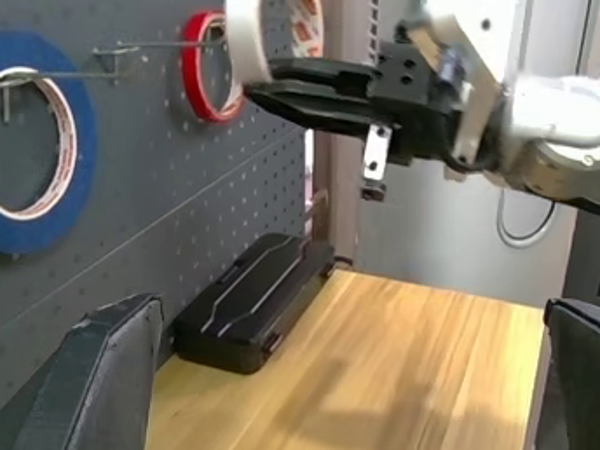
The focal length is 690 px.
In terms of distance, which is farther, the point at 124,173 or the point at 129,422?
the point at 124,173

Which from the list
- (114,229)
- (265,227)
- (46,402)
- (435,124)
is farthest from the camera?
(265,227)

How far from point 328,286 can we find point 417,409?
0.204 meters

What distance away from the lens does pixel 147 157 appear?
50.6 cm

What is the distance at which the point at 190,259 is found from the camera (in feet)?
1.926

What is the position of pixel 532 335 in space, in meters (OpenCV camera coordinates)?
(0.207, 0.098, 0.603)

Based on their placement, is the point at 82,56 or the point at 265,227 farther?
the point at 265,227

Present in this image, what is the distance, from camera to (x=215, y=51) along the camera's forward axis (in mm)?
579

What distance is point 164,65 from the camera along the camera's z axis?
0.513 meters

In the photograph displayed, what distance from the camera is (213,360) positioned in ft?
1.817

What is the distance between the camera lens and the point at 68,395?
0.089 meters

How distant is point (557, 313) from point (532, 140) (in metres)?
0.273

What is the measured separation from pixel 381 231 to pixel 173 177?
0.597 m

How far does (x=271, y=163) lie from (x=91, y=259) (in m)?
0.300

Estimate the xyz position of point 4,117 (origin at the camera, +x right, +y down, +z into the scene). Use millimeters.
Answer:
(-157, -57, 370)

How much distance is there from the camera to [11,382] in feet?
1.312

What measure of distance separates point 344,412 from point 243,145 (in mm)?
276

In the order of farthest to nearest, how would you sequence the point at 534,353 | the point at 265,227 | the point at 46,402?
the point at 265,227 > the point at 534,353 > the point at 46,402

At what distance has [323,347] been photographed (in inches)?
23.04

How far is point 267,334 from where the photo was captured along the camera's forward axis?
55.8 centimetres

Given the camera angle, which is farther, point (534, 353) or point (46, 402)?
point (534, 353)

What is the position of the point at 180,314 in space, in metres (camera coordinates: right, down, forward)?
(-0.101, 0.076, 0.576)

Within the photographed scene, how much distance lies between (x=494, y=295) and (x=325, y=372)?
0.544 m
